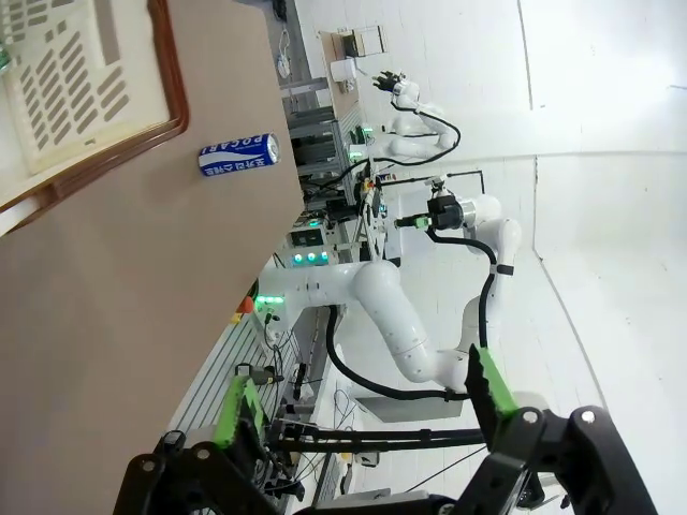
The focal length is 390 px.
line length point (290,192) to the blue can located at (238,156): 0.448 meters.
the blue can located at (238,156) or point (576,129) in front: The blue can located at (238,156).
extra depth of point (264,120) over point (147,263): 0.406 meters.
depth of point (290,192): 1.037 meters.
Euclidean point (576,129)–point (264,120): 3.718 meters.
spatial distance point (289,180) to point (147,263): 0.608 meters.
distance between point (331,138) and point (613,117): 2.990 meters.
